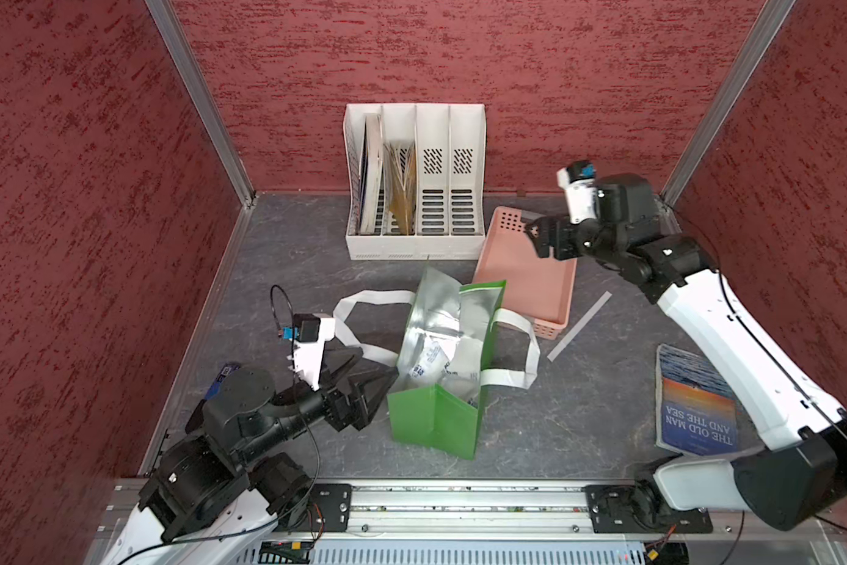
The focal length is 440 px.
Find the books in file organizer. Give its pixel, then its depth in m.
(380, 163), 0.956 m
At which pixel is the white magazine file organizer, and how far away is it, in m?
(418, 190), 1.221 m
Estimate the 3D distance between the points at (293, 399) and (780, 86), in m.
1.042
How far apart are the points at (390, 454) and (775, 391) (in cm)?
62.2
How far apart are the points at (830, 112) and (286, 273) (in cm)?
113.5
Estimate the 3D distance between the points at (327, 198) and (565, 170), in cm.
73.9
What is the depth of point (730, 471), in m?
0.502
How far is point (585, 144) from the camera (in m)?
1.144
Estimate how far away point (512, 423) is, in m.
0.850
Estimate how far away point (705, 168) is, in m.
1.120
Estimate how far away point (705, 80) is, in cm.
100.1
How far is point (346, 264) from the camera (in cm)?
107.9
